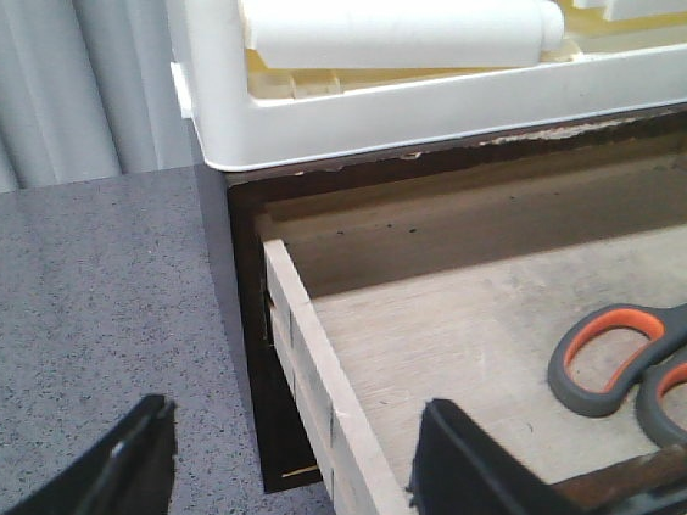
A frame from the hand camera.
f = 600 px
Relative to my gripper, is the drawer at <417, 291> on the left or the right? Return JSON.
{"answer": "right"}
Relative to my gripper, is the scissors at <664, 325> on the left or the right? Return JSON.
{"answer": "right"}
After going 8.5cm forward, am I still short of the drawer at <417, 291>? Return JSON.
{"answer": true}
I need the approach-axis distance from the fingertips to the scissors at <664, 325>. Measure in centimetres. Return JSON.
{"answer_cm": 16}
